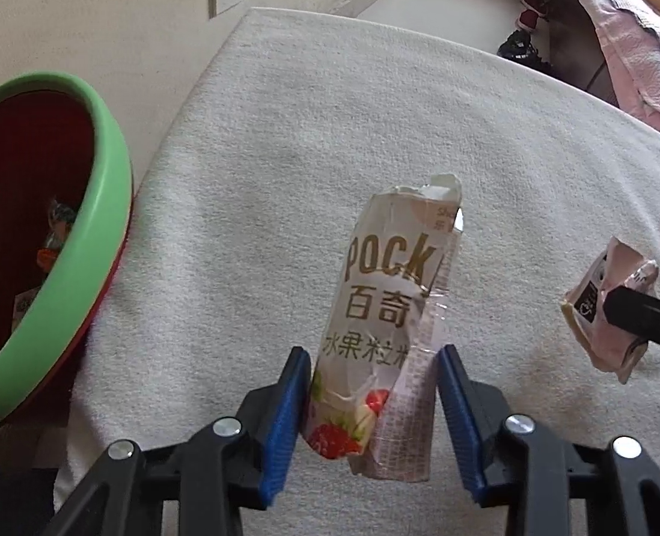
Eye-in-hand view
Pixel (x=261, y=396) appears at a camera distance of 9.4 cm.
Measured from the camera, the torn Pocky wrapper near (x=396, y=307) is 10.1 cm away.
Of the white cloth-covered table near (x=438, y=127) and pixel (x=407, y=505), the camera is closer to pixel (x=407, y=505).
In this photo, of pixel (x=72, y=170) and pixel (x=211, y=396), the one closer to the camera is pixel (x=211, y=396).
